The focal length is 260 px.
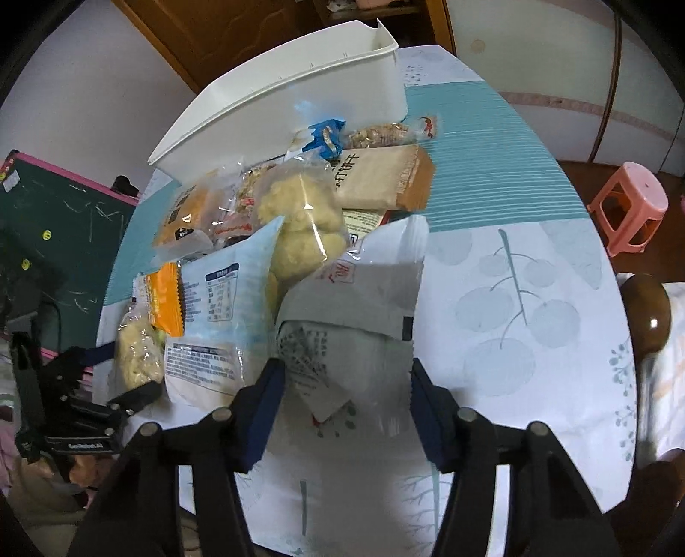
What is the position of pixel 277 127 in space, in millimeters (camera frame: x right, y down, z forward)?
(-64, -164, 213)

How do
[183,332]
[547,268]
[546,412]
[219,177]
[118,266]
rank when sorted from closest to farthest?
[546,412] → [547,268] → [183,332] → [219,177] → [118,266]

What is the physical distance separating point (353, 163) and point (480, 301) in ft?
0.422

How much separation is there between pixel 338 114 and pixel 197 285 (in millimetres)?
191

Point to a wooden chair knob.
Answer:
(647, 313)

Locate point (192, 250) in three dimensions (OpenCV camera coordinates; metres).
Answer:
(-0.137, -0.039, 0.207)

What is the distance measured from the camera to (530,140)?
163 mm

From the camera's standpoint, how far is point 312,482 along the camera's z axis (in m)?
0.131

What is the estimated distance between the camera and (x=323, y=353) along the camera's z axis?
0.100 metres

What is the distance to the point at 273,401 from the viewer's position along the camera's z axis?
0.323ft

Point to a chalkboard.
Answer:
(56, 223)

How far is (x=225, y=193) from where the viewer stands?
23.4 cm

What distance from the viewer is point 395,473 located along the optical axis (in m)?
0.120

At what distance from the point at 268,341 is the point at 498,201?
0.176m

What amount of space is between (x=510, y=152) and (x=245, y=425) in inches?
10.12

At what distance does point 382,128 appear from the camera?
178 mm

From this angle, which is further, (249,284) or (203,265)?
(203,265)

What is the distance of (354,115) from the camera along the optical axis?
203 mm

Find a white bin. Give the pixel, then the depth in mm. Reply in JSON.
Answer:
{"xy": [300, 99], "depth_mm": 182}

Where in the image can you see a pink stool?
[629,206]

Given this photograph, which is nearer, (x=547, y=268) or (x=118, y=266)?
(x=547, y=268)
